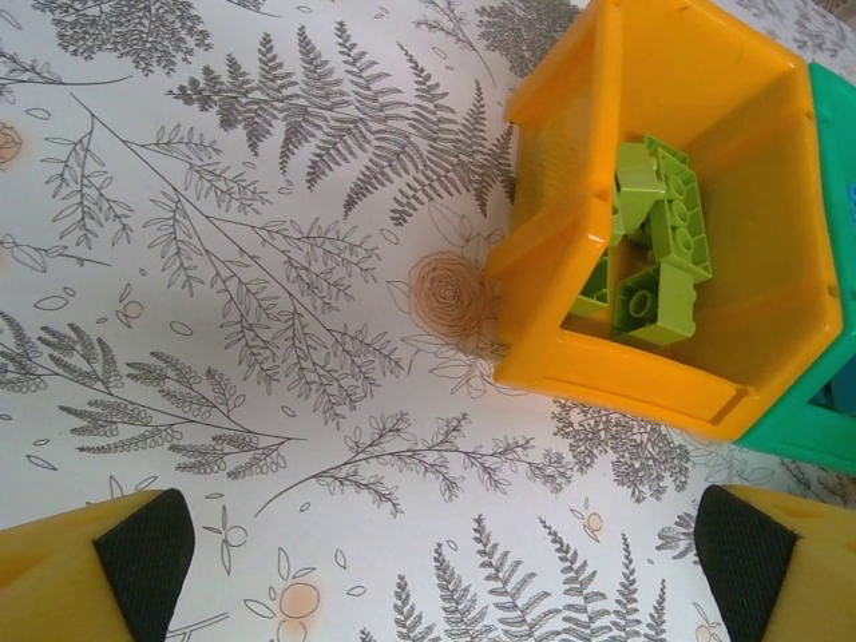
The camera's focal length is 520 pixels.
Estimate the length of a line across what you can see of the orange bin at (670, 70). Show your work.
Real size ≈ 13.0 cm
Opposite edges: (517, 193), (827, 235)
Size in the image = sqrt((827 - 517)^2 + (235 - 193)^2) = 313 px
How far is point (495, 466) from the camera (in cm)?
21.4
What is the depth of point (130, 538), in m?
0.078
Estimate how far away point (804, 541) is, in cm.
6.9
